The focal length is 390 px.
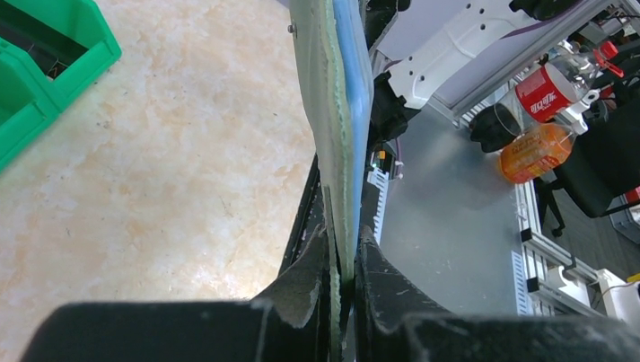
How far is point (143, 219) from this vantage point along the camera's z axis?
0.450 m

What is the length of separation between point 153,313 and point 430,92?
57.8 centimetres

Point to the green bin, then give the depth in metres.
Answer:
(21,69), 0.384 metres

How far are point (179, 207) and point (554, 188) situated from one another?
2723 mm

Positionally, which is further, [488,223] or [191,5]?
[488,223]

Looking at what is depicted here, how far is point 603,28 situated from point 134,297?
44.33 inches

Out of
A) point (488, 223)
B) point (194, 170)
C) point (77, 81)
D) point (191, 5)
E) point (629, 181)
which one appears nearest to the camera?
point (77, 81)

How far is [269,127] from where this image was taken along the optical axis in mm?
617

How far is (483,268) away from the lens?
0.729 m

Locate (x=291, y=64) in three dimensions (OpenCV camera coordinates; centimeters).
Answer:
(-5.1, -21.3, 71.5)

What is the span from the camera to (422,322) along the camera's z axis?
3.5 cm

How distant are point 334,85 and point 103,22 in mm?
487

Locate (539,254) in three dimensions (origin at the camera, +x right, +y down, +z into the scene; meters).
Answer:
(0.506, 0.170, 0.860)

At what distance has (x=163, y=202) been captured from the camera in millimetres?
472

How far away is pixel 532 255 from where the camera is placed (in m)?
0.845

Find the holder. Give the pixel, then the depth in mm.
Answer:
[335, 77], 91 mm

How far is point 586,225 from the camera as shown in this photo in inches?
124.07

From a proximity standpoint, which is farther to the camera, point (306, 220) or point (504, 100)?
point (504, 100)

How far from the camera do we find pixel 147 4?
604 millimetres
